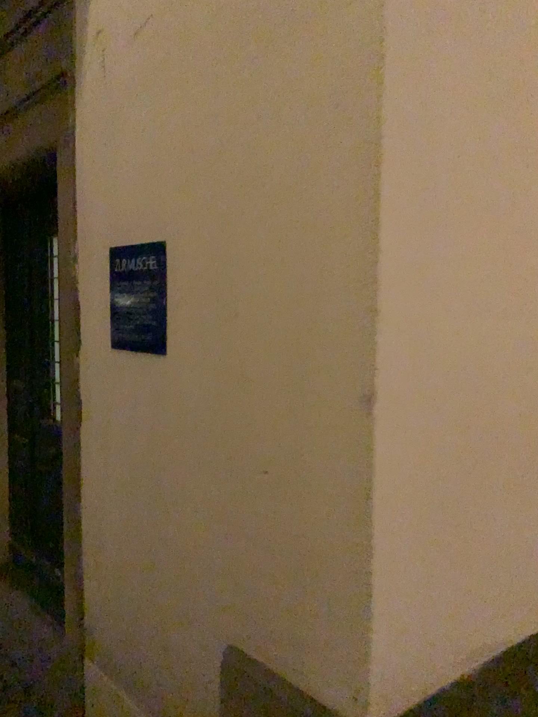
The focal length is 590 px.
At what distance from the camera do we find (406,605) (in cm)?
110

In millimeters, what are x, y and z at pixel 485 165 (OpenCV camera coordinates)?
(421, -360, 1147)

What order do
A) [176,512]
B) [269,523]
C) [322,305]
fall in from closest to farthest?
[322,305], [269,523], [176,512]

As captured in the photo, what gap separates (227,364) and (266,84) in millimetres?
574

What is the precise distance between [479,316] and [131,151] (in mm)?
974

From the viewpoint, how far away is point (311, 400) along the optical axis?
111 cm

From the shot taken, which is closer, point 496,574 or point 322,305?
point 322,305

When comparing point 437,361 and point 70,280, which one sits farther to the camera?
point 70,280

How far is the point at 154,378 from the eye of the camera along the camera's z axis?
1.51 meters

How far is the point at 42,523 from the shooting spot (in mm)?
3064

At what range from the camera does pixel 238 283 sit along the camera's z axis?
125cm

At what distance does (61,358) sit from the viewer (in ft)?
6.37

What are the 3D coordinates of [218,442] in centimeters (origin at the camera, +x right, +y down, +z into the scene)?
(-11, 21, 132)

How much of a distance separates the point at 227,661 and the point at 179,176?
43.6 inches

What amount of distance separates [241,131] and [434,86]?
39 cm

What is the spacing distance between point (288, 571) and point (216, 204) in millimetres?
786

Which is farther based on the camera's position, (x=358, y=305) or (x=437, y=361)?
(x=437, y=361)

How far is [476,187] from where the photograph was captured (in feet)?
3.73

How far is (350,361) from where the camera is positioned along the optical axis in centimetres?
103

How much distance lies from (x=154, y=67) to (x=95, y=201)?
17.4 inches

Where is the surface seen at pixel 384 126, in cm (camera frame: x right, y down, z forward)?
(19, -37, 98)

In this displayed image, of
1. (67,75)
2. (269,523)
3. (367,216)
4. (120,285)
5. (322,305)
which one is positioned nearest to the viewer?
(367,216)

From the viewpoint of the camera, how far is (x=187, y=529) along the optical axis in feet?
4.70
